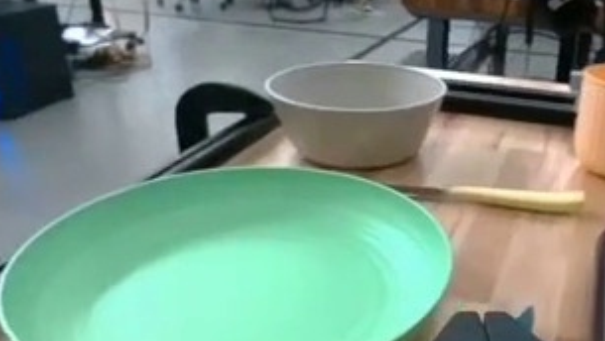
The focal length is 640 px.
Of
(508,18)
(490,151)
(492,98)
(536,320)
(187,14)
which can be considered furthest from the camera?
(187,14)

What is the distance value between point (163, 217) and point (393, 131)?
0.214 metres

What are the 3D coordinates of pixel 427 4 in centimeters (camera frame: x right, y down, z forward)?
(32.9, -43.1, 168.9)

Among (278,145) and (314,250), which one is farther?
(278,145)

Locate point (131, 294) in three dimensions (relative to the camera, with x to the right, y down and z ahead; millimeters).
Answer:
(-105, 79, 427)

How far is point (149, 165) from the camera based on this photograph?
2.901 m

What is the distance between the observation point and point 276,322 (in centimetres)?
39.0

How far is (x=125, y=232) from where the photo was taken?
1.510 ft

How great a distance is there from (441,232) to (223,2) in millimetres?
5270

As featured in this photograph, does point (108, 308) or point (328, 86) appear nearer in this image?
point (108, 308)

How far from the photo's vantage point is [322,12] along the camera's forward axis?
5171 mm

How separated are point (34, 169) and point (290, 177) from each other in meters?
2.639

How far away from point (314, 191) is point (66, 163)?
2.666 metres

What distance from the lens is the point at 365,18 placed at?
5.032 metres

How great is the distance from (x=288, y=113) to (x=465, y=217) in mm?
191

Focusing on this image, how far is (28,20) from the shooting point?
11.645ft

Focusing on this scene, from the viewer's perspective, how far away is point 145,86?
12.959 feet

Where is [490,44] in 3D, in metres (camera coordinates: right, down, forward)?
(0.619, -0.417, 2.082)

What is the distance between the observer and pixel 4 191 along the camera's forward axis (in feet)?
8.969

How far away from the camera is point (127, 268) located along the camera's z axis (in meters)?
0.446

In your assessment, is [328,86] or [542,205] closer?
[542,205]

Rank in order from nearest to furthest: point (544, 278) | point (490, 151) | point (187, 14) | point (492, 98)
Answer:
point (544, 278), point (490, 151), point (492, 98), point (187, 14)

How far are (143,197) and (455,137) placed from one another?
1.106 feet
